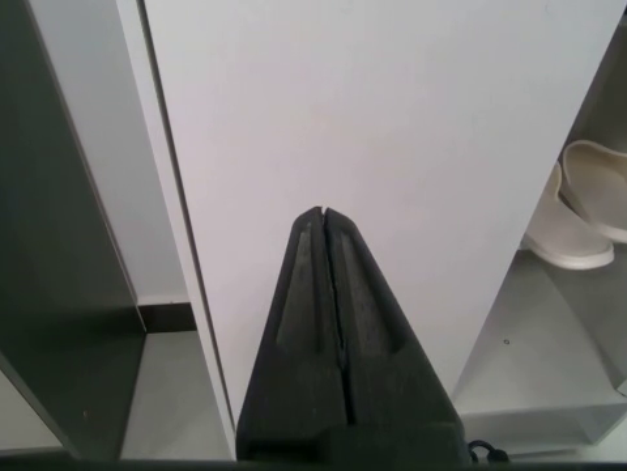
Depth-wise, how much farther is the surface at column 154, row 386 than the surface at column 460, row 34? Approximately 40.0 cm.
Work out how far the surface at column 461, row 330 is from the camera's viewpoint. Approximately 36.8 cm.
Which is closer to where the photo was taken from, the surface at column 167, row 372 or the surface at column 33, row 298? The surface at column 33, row 298.
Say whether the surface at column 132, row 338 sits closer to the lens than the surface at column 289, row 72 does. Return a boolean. False
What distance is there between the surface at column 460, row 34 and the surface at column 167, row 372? Approximately 59.8 cm.
